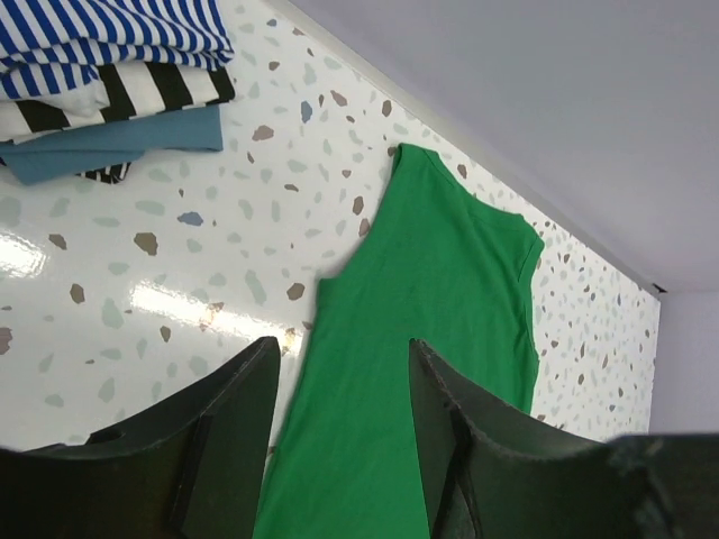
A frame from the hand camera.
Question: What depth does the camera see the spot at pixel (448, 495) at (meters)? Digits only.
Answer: 0.081

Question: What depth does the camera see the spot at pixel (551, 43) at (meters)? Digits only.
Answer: 0.398

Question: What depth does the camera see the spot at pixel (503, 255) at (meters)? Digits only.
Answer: 0.560

